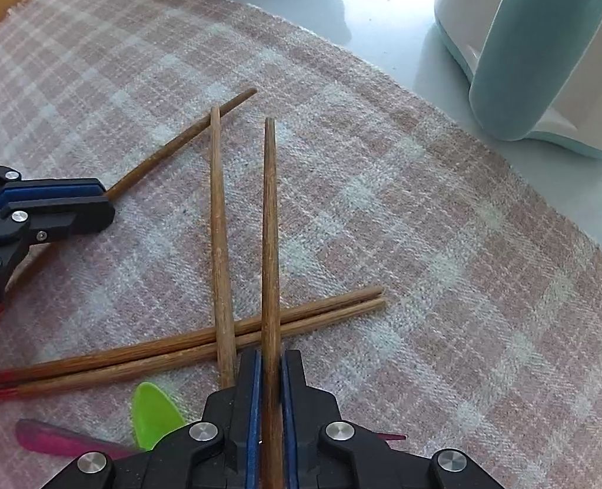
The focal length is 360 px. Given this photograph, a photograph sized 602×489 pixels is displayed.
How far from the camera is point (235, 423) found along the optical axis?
7.8 centimetres

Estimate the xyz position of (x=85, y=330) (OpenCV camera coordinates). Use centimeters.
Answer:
(-9.7, 3.8, 14.0)

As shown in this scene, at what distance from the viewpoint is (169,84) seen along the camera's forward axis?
0.19 meters

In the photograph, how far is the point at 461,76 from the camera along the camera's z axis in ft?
0.60

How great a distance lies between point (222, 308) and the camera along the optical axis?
0.13 metres

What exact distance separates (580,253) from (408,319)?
10.1 centimetres

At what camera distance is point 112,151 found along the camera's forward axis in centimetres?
17.2

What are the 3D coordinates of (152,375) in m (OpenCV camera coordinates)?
(-0.060, 0.053, 0.132)

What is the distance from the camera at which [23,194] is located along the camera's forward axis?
0.12 metres

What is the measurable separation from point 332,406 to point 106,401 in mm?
103

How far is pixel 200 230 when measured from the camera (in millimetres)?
153

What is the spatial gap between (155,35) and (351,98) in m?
0.15

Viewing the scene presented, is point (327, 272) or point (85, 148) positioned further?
point (85, 148)

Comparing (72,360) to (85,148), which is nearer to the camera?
(72,360)

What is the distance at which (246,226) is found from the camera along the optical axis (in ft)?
0.50

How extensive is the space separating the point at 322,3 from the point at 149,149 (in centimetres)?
15.9

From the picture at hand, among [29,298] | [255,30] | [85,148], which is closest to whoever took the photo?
[29,298]

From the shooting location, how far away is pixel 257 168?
16.3 cm

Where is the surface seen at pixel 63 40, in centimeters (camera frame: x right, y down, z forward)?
(-19.4, -17.8, 22.1)

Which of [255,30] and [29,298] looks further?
[255,30]

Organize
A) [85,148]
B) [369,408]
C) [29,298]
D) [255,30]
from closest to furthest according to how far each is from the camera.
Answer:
1. [369,408]
2. [29,298]
3. [85,148]
4. [255,30]

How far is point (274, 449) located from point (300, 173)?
11.4 centimetres

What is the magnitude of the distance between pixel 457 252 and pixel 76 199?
0.546 feet
